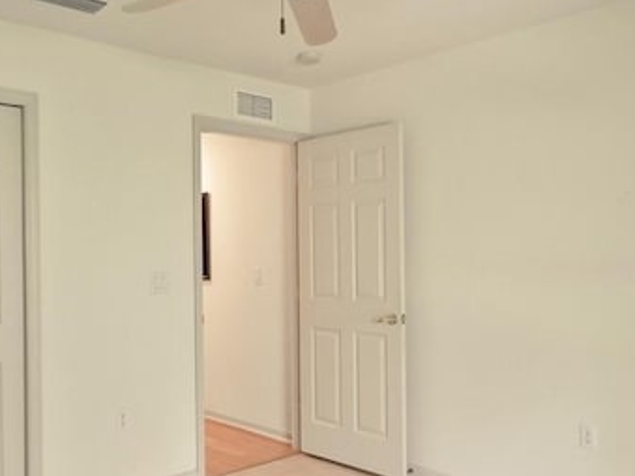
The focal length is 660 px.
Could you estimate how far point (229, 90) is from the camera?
12.9 ft

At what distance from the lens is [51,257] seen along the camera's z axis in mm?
3090

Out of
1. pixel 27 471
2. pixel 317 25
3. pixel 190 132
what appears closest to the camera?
pixel 317 25

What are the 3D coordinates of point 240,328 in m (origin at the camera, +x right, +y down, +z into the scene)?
(-0.58, 0.68, 4.89)

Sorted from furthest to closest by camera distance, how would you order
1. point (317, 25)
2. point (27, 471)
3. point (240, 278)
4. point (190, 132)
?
point (240, 278)
point (190, 132)
point (27, 471)
point (317, 25)

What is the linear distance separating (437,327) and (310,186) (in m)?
1.18

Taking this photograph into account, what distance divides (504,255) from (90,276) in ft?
6.94

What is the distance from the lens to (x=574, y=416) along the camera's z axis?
3200 millimetres

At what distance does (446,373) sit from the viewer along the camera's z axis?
12.1 feet

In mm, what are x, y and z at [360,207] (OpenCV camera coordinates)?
(245, -181, 3928)

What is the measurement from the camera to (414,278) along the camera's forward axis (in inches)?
152

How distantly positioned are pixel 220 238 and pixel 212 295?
1.49 feet

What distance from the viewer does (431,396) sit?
3756mm

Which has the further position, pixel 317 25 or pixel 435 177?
pixel 435 177

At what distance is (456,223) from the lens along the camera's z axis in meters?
3.67

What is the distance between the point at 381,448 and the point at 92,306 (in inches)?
71.4

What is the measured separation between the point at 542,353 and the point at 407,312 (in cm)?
82

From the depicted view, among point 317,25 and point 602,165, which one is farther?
point 602,165

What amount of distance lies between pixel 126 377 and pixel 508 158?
7.47 feet

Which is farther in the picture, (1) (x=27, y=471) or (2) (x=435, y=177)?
(2) (x=435, y=177)

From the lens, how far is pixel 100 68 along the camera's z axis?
332 centimetres

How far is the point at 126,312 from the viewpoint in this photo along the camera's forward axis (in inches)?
134

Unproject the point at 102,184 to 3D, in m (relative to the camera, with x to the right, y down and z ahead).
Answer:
(-1.11, -0.27, 3.30)
